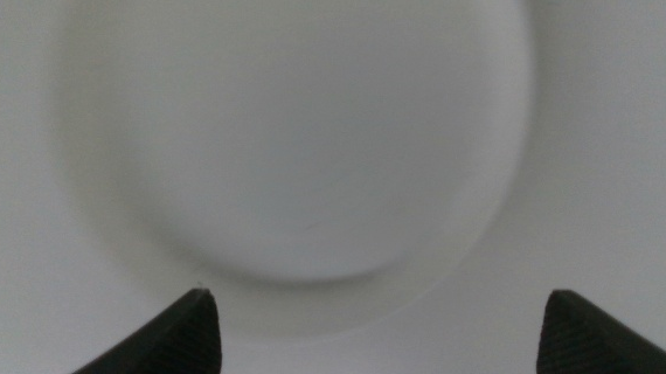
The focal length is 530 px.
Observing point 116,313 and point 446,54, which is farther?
point 116,313

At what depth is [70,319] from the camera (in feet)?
0.77

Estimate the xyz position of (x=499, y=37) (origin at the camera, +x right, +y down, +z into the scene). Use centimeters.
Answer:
(6.6, -5.9, 21.0)

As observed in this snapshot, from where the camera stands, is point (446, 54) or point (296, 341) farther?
point (296, 341)

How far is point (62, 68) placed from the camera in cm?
21.6

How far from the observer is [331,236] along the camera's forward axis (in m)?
0.23

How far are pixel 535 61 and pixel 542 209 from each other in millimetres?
61

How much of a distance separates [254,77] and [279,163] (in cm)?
3.6

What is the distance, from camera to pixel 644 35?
20.4 cm

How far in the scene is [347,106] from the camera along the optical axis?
215mm

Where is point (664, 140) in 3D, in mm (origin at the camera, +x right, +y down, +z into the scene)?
(134, -19, 211)

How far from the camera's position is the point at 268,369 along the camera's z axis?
0.24 metres

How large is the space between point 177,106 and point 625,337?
0.598 feet

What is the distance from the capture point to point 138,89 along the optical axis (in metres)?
0.22

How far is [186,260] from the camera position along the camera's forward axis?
0.23 meters

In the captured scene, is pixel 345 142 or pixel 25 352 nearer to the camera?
pixel 345 142

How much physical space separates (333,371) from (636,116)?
167 mm

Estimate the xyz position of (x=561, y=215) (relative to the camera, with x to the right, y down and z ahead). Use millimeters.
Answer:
(96, 12, 220)

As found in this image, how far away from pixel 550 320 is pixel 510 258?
4.68 inches

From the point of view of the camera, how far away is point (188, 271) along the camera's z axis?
22.5 centimetres

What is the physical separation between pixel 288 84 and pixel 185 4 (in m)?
0.05
